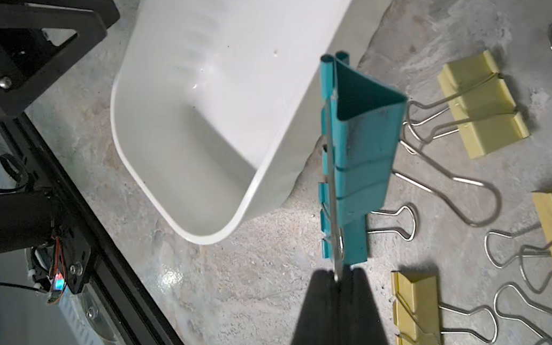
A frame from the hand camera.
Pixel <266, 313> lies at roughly 299 mm from the camera.
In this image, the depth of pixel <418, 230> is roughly 213 mm.
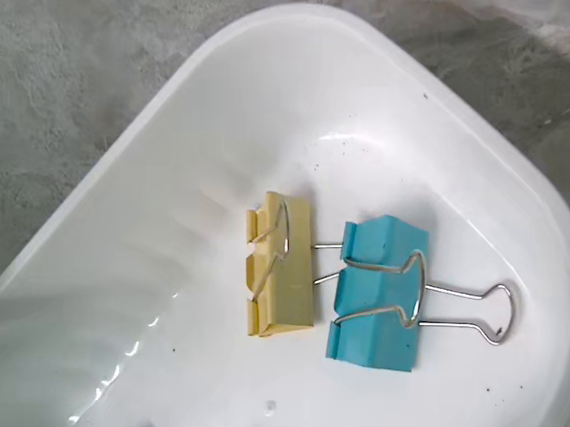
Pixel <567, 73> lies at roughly 204 mm from the camera.
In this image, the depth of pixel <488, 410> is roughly 175 mm.
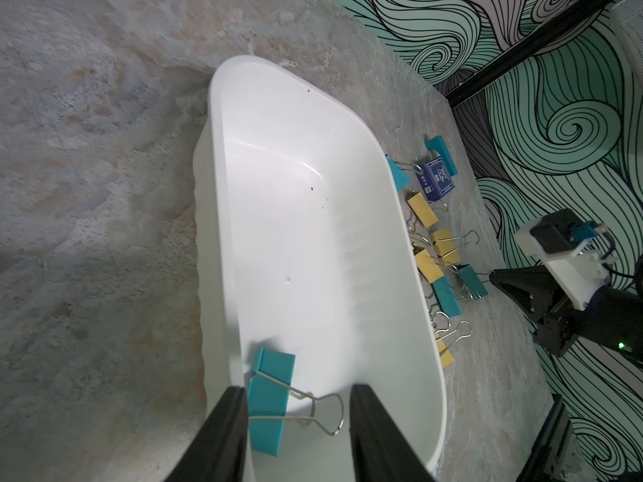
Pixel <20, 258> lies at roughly 110 mm from the camera.
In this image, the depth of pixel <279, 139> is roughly 222 mm.
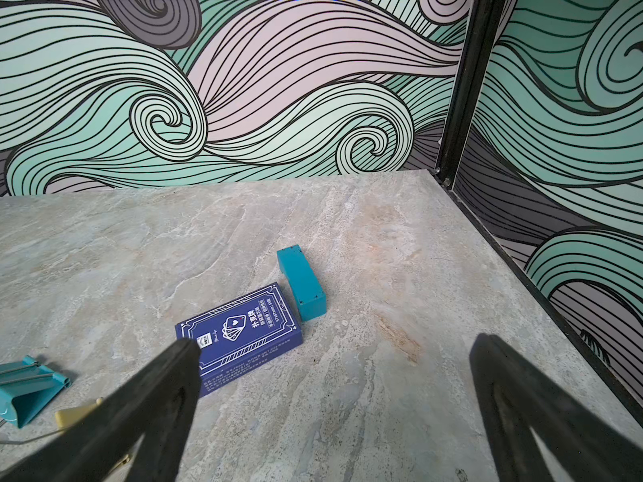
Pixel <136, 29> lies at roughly 377 mm from the camera.
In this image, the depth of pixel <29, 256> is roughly 361 mm.
